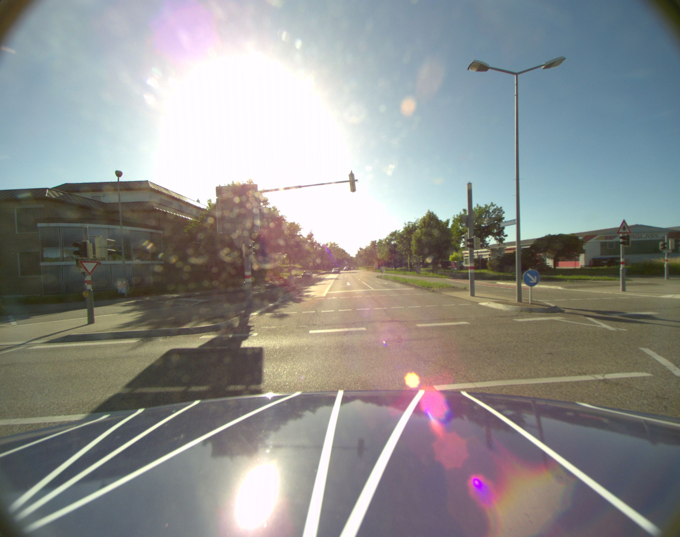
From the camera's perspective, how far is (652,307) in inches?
337

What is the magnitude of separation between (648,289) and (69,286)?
4104 cm

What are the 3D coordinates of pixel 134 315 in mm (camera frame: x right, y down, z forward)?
(-9195, 1967, 10604)

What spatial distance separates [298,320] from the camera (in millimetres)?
8289

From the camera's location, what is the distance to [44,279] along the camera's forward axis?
20.1 meters

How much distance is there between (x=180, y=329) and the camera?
698cm

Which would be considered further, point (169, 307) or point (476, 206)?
point (476, 206)

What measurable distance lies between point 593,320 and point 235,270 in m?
30.7

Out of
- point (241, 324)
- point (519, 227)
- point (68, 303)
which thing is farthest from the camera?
point (68, 303)

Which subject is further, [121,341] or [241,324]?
[241,324]

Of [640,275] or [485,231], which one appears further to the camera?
[485,231]

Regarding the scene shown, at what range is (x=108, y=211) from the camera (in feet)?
81.7

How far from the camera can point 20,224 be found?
20588 mm

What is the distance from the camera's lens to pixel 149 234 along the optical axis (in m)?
24.2

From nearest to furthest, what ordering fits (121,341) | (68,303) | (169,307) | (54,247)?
(121,341) < (169,307) < (68,303) < (54,247)

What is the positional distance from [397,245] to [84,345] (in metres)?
53.2

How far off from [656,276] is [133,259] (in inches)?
1870

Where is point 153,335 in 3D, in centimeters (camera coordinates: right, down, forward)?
(-504, 173, 641)

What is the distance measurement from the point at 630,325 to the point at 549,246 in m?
27.9

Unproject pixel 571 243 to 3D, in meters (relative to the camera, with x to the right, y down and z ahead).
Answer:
(26.22, -3.18, 27.20)

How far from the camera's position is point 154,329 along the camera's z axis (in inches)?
282

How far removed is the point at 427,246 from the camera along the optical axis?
34616mm

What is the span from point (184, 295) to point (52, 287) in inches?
492
